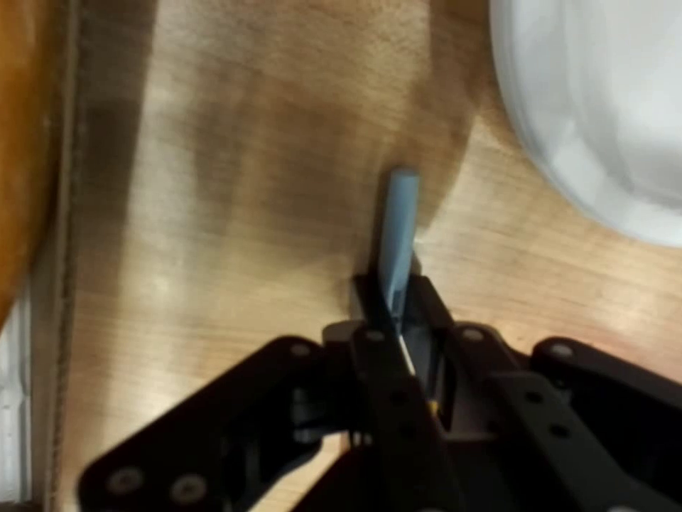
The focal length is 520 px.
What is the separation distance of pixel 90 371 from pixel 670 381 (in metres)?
0.167

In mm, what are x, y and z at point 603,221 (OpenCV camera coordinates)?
(71, -9, 147)

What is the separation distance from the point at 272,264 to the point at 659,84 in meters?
0.121

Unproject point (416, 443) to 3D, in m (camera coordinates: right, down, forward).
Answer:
(0.012, 0.030, 0.084)

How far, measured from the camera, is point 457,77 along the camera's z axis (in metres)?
0.143

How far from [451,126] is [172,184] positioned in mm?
81

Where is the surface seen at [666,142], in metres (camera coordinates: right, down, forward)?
(0.092, -0.032, 0.155)

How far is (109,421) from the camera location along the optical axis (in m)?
0.188

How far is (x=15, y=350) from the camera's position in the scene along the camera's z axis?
0.510 feet

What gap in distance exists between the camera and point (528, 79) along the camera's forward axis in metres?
0.122

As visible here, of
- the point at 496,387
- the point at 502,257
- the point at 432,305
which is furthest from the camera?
the point at 502,257

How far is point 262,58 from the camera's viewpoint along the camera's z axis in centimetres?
13.2

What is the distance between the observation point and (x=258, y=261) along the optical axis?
0.162m

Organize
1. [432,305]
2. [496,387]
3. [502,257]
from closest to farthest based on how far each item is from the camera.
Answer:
[496,387], [432,305], [502,257]

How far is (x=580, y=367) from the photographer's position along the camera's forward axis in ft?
0.383

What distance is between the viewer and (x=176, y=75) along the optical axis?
0.429 feet

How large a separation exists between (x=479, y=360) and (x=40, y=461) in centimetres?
16.0

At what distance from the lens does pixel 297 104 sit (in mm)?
139

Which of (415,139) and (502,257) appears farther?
(502,257)

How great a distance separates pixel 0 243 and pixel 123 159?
0.040 meters

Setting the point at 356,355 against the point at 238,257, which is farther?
the point at 238,257

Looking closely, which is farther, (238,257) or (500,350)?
(238,257)

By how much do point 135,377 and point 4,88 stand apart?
11.0 cm
